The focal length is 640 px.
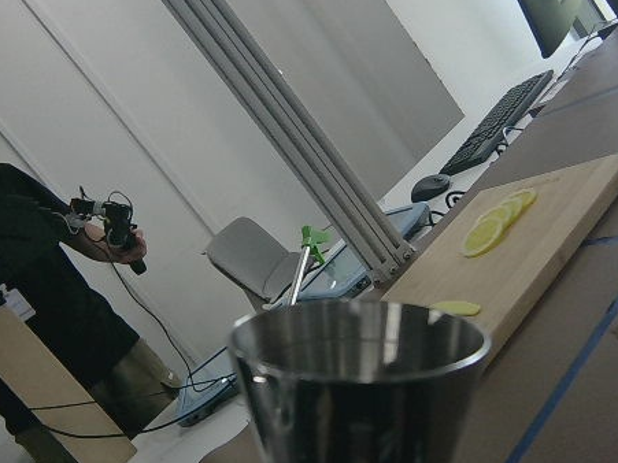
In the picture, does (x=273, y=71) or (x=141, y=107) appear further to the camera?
(x=141, y=107)

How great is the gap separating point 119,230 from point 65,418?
383 millimetres

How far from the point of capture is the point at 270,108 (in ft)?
2.66

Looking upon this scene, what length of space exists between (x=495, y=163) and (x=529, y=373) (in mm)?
560

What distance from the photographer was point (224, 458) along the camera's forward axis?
2.398ft

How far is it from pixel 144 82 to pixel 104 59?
0.19m

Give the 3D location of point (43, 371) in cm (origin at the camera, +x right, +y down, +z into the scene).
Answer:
(-50.7, 26.8, 121.5)

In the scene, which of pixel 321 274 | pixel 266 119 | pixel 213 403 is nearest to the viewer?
pixel 266 119

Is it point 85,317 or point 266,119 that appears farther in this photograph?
point 85,317

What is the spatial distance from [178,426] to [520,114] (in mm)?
1041

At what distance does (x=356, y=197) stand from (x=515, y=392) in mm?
401

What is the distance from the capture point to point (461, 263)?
715 mm

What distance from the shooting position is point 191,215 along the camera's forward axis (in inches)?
108.72

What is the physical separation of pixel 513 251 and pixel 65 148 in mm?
2276

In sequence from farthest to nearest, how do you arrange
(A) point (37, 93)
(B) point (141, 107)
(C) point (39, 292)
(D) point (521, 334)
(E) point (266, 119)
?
(B) point (141, 107) > (A) point (37, 93) > (C) point (39, 292) > (E) point (266, 119) > (D) point (521, 334)

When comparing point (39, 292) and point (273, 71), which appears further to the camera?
point (39, 292)

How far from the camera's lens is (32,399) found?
119.9cm

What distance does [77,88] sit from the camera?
261.5 cm

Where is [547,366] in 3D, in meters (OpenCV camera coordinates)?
(0.184, 0.104, 0.495)

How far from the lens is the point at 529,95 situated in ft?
5.16

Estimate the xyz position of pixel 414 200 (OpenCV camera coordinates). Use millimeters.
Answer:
(243, -71, 1470)

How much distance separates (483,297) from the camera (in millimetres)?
613

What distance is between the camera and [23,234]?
1.23 meters
